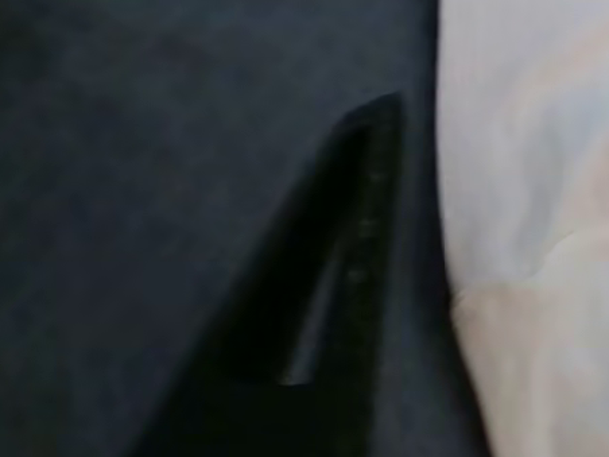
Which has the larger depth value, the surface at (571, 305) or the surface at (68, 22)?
The surface at (571, 305).

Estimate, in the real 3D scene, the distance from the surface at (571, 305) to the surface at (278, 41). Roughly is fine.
9 centimeters.

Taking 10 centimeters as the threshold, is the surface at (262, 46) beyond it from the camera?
Yep.

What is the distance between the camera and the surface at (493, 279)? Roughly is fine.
20 centimeters.

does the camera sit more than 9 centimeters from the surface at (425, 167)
Yep.

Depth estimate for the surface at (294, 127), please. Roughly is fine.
19 centimeters.

